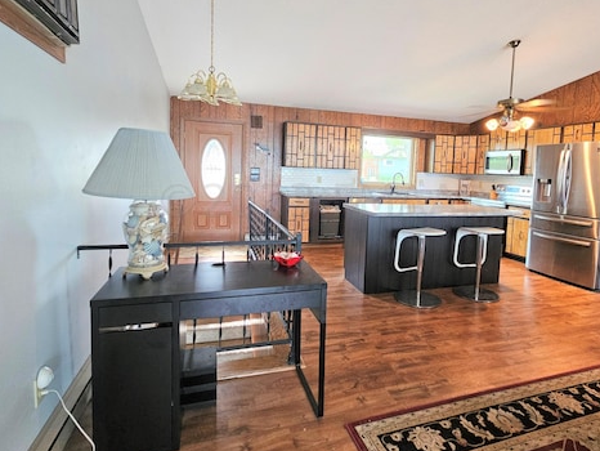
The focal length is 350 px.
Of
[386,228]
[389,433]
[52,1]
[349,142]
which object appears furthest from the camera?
[349,142]

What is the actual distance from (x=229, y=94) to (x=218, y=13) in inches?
35.8

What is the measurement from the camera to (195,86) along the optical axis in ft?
9.84

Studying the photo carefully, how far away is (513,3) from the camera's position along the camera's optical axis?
293 centimetres

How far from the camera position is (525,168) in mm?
5232

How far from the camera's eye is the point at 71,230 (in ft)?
6.26

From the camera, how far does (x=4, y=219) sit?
132 cm

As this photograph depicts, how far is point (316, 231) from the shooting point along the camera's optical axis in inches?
234

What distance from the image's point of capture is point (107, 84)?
242cm

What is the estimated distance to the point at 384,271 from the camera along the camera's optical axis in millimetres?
3720

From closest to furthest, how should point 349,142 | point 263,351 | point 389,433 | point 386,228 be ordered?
point 389,433 < point 263,351 < point 386,228 < point 349,142

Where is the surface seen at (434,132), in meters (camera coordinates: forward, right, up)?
(6.61, 2.71, 1.88)

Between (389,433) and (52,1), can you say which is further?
(389,433)

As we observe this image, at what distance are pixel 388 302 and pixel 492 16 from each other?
119 inches

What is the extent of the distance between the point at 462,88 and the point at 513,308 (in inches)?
133

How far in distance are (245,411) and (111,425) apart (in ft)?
2.07

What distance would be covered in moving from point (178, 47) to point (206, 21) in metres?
0.82

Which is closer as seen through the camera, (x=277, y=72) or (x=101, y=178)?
(x=101, y=178)

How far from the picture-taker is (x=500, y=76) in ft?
15.0

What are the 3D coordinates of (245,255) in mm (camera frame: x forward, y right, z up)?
(5184, -772, -415)

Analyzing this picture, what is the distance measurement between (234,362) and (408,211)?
2261 millimetres

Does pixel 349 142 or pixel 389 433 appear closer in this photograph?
pixel 389 433

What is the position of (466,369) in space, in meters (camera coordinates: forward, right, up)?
(2.32, 1.12, -0.95)
